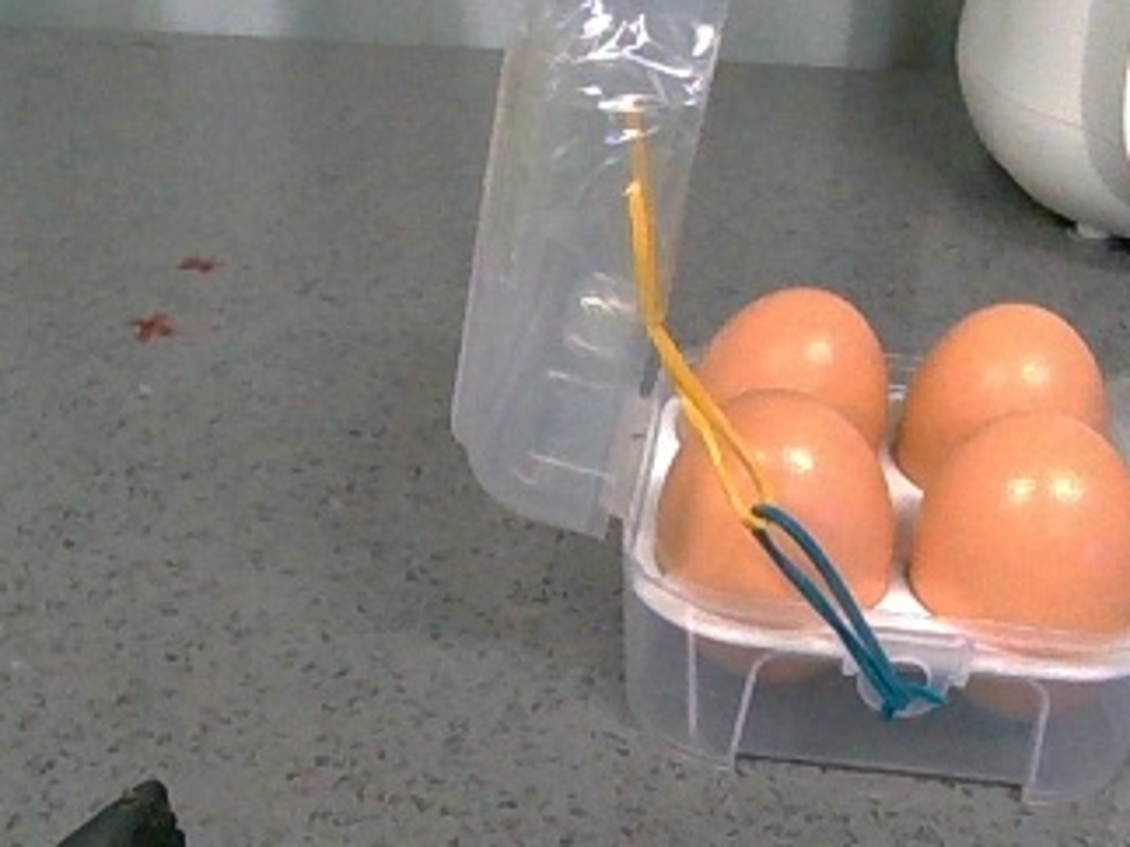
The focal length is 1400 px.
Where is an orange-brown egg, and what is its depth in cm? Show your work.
Pixel: (1037, 519)
Endpoints: (1032, 414), (1032, 624)
Apparent size = 624 − 414 = 210 px
True size ≈ 3.7 cm
Depth = focal length × true size / apparent size = 1400 × 3.7 / 210 = 24.7 cm
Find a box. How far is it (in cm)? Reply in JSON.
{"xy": [565, 414], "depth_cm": 23.5}
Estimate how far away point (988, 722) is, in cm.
23.8
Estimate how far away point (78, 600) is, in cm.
28.3
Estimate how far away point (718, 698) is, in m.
0.244
